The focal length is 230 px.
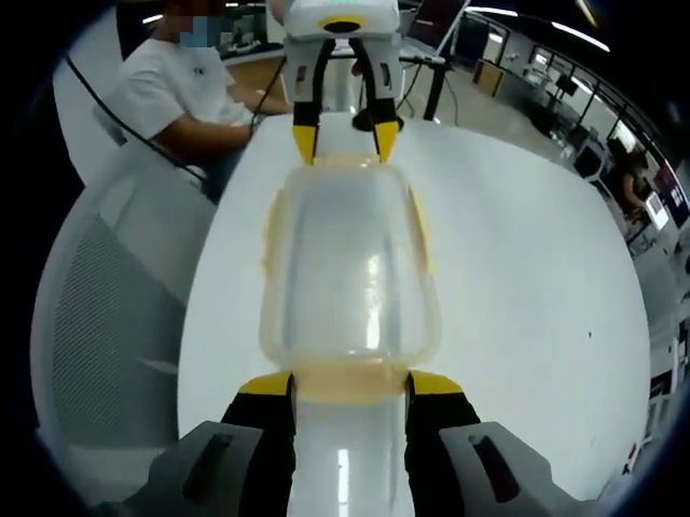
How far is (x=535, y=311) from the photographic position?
22.4 centimetres

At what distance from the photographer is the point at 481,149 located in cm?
39.0

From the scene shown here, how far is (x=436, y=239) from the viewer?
264 millimetres

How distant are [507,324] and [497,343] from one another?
0.028m

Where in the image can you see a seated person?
[178,92]

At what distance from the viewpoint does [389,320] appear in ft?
0.564

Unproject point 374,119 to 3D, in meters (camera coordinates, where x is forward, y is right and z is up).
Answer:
(0.166, 0.022, 0.126)

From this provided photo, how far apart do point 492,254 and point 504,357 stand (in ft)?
0.437

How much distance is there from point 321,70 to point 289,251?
16.8 cm

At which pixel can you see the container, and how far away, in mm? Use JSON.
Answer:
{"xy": [350, 269], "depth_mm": 187}

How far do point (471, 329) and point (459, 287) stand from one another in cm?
5.0

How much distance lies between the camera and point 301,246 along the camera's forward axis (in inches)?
7.68

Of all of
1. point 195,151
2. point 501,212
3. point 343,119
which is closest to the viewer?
point 501,212

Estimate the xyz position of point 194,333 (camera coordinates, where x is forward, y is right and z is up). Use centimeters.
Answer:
(19.6, -16.5, -7.2)

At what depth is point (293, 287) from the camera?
0.595 feet

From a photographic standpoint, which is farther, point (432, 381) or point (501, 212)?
point (501, 212)

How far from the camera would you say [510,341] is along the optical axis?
0.206 meters

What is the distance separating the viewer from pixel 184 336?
0.193 m

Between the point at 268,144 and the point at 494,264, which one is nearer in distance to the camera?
the point at 494,264
